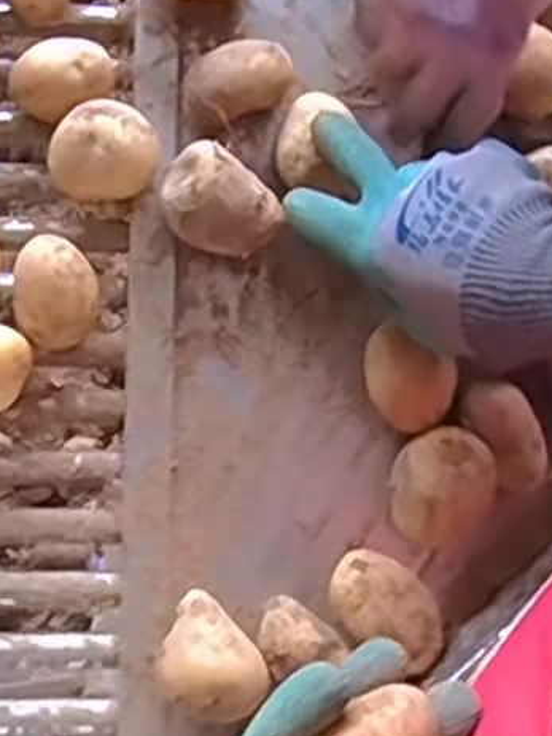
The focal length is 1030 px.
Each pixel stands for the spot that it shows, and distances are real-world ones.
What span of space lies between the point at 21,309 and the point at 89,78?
0.125m

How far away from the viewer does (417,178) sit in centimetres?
45.2

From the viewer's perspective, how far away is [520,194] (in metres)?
0.444

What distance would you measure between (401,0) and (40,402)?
271mm

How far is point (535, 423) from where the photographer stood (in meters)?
0.545

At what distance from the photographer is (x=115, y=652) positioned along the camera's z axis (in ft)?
1.736

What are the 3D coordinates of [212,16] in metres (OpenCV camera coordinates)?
(-0.035, -0.196, 0.560)

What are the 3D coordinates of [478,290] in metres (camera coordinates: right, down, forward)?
(0.083, -0.033, 0.430)

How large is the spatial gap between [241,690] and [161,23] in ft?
1.143

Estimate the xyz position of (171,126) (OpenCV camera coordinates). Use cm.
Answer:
(-5.7, -13.2, 55.3)

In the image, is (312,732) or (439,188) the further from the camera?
(439,188)

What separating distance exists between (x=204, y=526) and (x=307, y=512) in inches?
2.14

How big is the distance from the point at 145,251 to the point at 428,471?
0.185 metres

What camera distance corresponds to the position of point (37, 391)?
537 mm

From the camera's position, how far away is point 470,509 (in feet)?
1.690

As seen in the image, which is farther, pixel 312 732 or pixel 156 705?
pixel 156 705

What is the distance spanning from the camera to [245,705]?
1.603 feet

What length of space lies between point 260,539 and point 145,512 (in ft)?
0.200

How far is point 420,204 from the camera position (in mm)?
445

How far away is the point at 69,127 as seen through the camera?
0.511 metres

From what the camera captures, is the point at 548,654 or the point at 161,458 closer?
the point at 548,654

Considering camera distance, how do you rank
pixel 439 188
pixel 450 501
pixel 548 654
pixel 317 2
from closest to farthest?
pixel 548 654 < pixel 439 188 < pixel 450 501 < pixel 317 2

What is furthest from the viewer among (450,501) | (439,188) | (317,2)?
(317,2)
